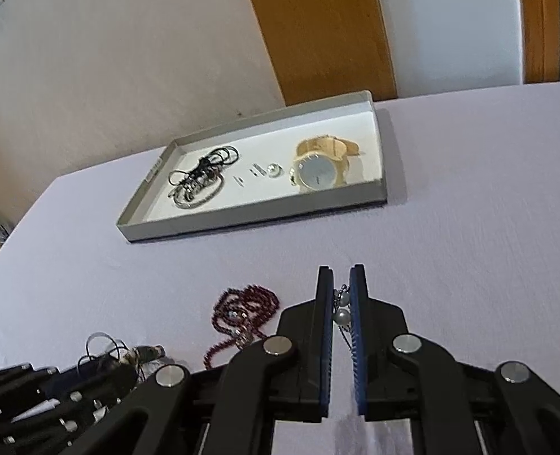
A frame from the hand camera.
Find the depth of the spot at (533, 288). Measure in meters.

around 0.183 meters

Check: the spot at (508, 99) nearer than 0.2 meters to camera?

no

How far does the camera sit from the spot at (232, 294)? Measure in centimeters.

around 28.0 centimeters

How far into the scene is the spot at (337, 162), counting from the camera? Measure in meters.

around 0.308 meters

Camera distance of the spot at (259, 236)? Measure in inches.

around 12.6 inches

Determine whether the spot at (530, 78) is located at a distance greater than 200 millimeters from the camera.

yes

